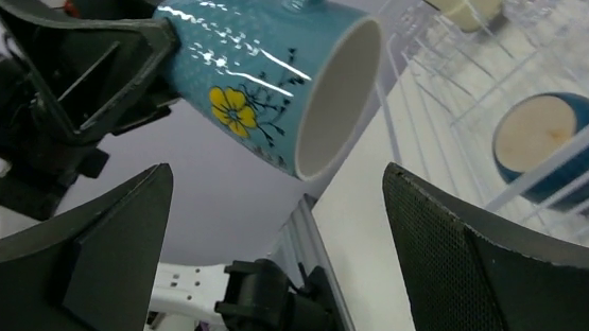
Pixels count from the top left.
Input: Picture this frame reflected across its horizontal center line. On which side of the cup at pixel [544, 121], left or right, does the light blue mug at pixel [278, 66] land?
Output: Left
Input: If this photo were printed on thin paper and viewed from the printed side, on which side would the cup at pixel [544, 121] be: right or left?
Output: Right
Input: Sweeping upward from the bottom border of the picture, would the cup at pixel [544, 121] be reached before the light blue mug at pixel [278, 66]?
Output: Yes
